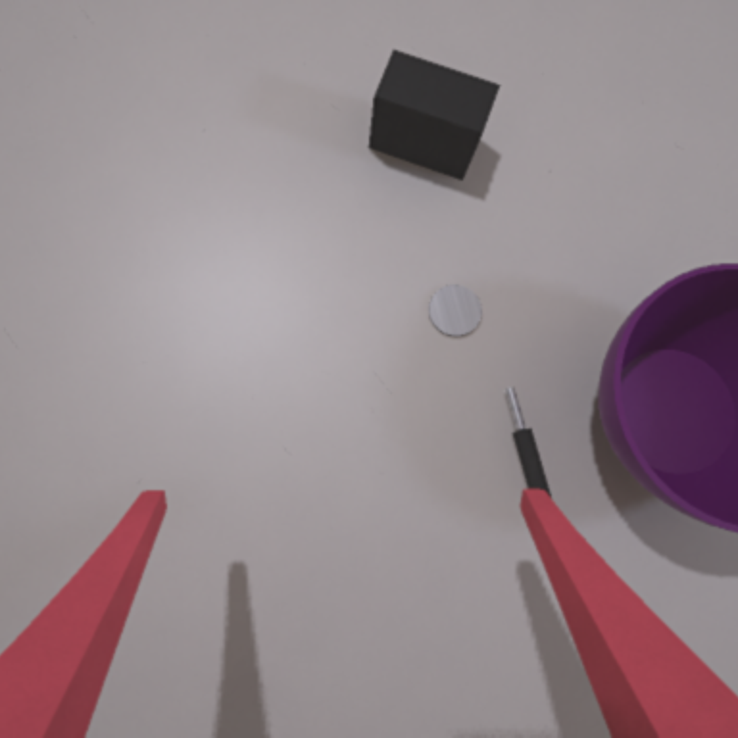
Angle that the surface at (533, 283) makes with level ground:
0 degrees
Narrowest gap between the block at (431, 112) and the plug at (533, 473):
95 millimeters
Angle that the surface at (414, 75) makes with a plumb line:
90 degrees
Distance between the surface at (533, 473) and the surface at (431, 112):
147 millimeters
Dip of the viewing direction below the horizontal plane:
79 degrees
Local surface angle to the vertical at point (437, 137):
0 degrees
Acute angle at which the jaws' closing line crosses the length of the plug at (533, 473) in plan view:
77 degrees
